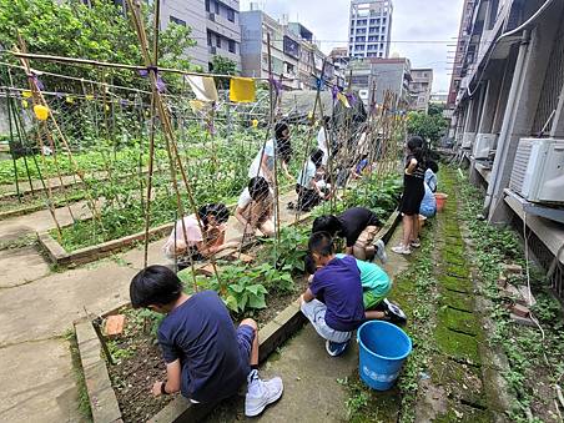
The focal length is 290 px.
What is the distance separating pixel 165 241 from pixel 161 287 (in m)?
3.41

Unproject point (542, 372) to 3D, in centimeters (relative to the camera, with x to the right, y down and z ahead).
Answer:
(233, 144, 235)

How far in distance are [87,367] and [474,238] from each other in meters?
5.88

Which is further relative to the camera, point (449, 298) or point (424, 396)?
point (449, 298)

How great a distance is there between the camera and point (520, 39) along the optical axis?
205 inches

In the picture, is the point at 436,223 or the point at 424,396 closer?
the point at 424,396

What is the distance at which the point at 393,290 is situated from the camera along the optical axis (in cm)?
365

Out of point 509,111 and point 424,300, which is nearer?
point 424,300

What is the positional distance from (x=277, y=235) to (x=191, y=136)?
5179mm

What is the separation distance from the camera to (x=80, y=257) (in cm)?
439

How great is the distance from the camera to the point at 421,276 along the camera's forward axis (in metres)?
3.94

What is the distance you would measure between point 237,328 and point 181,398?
651 millimetres

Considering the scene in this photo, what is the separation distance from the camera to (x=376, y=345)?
253 centimetres

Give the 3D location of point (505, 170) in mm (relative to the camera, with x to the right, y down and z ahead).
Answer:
(4416, -808, 5238)

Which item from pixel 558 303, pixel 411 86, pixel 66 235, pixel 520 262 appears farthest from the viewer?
pixel 411 86

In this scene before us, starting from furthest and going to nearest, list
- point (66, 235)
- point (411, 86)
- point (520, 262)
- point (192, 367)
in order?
1. point (411, 86)
2. point (66, 235)
3. point (520, 262)
4. point (192, 367)

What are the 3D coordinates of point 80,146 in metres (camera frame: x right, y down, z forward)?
(-4.28, -1.40, 6.77)

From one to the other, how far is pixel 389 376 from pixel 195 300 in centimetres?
157

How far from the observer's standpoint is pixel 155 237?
5156mm

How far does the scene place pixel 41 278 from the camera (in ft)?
13.3

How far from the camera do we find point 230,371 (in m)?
2.05

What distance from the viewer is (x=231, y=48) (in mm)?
33779

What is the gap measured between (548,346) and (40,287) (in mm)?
5706
